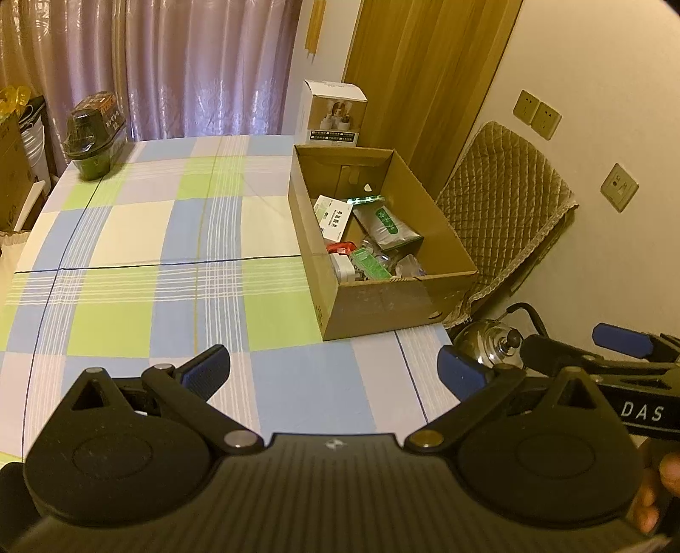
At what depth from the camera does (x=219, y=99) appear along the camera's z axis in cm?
138.9

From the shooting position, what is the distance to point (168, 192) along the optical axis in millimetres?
589

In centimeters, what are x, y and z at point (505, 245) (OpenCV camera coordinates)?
(47.7, -7.4, 79.5)

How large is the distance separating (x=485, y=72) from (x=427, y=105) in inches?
9.49

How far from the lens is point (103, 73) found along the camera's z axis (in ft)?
3.193

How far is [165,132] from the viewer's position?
139.7 centimetres

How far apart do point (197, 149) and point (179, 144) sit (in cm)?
6.3

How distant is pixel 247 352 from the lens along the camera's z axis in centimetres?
41.1

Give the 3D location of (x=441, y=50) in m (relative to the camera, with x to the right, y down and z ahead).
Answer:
(0.305, -0.630, 0.707)

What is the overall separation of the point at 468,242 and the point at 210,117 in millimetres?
1406

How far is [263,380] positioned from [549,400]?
37.4 cm

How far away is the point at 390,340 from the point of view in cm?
46.5

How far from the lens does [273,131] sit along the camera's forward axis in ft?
5.335

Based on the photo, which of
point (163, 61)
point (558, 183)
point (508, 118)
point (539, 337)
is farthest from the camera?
point (163, 61)

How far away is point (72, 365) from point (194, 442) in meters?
0.447

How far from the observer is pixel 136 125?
1.294 metres

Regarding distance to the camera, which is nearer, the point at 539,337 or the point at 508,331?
the point at 539,337

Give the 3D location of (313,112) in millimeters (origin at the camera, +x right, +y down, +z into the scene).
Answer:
(-46, -353, 645)

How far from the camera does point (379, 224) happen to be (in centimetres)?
55.4

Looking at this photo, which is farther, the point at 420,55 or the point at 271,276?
the point at 420,55

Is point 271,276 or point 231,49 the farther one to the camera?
point 231,49

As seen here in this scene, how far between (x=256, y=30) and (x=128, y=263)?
1313mm

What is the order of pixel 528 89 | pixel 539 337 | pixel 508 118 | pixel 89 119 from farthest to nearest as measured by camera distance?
pixel 508 118 → pixel 528 89 → pixel 89 119 → pixel 539 337
